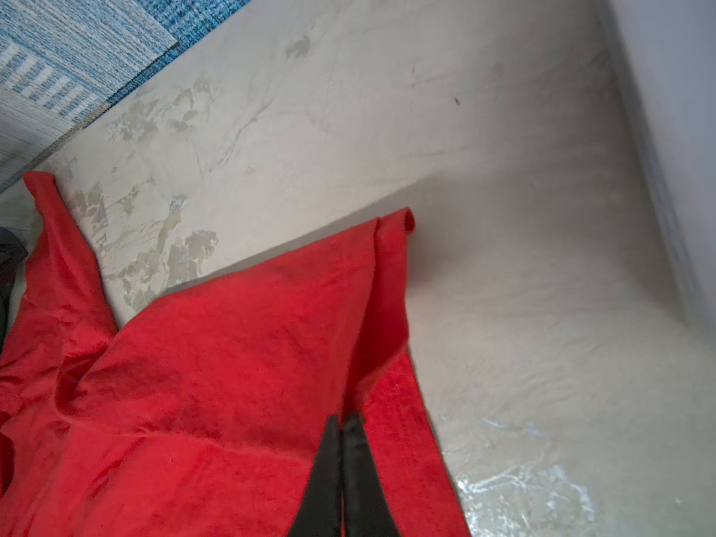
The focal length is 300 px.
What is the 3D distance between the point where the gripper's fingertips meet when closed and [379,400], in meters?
0.08

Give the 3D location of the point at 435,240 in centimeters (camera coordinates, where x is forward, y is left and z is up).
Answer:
(17.3, -4.3, 1.5)

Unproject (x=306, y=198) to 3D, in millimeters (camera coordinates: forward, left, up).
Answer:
(209, 37, 46)

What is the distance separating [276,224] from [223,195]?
62 mm

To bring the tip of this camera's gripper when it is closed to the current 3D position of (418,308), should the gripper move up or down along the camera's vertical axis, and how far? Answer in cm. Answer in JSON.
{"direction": "up", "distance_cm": 2.8}

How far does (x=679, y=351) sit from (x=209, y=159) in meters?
0.31

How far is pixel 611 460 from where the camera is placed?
0.447ft

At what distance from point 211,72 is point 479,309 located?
0.942 ft

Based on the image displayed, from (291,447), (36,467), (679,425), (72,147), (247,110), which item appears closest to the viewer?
(679,425)

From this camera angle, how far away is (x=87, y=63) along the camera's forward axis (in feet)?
1.00

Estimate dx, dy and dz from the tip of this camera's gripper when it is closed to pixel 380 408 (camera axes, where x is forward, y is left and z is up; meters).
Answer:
(0.078, -0.018, -0.025)

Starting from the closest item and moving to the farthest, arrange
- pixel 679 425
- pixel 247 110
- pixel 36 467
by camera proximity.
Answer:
pixel 679 425 → pixel 247 110 → pixel 36 467

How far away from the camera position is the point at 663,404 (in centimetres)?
13.2

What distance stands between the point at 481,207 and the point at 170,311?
0.765 ft

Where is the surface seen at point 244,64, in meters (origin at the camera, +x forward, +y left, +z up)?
(0.248, 0.096, 0.161)

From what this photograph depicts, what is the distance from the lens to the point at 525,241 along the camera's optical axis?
15.6 centimetres

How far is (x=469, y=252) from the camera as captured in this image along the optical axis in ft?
0.54

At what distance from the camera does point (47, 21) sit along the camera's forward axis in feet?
0.87

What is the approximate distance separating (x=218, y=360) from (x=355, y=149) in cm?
16.7

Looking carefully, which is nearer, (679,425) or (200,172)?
(679,425)

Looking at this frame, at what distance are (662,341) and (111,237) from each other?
42.0 cm

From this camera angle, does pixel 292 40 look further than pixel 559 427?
Yes

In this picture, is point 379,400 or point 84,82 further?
point 84,82

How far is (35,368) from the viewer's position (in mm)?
320

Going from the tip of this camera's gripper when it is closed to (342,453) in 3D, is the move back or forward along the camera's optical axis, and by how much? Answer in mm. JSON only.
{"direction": "back", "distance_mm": 18}

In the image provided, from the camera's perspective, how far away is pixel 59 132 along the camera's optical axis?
14.85 inches

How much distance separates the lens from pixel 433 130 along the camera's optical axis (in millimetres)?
180
